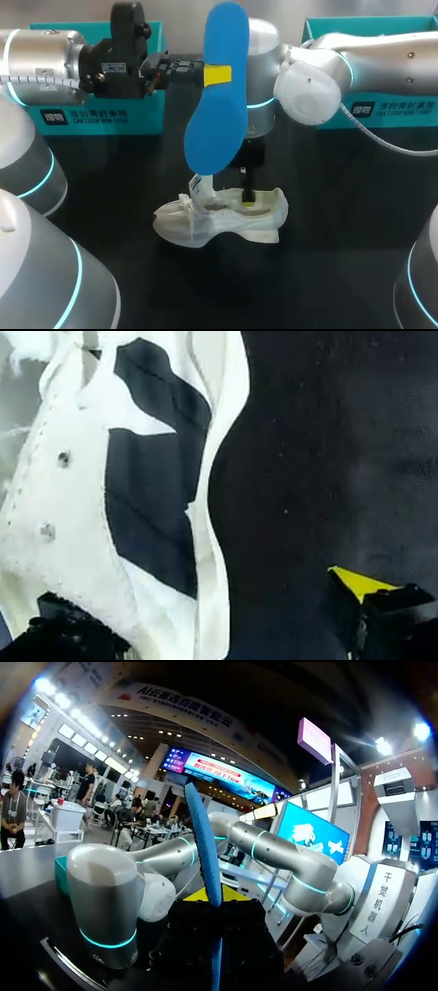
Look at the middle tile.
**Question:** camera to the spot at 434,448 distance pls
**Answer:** The distance between the lens and the spot at 434,448 is 124 mm.

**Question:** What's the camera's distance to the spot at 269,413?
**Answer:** As far as I can tell, the spot at 269,413 is 140 mm from the camera.

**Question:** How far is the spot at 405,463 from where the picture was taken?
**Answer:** From where the picture was taken, the spot at 405,463 is about 129 mm away.

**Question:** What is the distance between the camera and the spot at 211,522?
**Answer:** Looking through the camera, the spot at 211,522 is about 155 mm away.

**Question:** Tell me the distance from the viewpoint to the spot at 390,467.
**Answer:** The depth at the spot at 390,467 is 131 mm.

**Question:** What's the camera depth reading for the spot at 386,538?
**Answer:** Measured from the camera, the spot at 386,538 is 136 mm away.

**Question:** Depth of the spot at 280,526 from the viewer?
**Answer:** Relative to the camera, the spot at 280,526 sits at a depth of 147 mm.

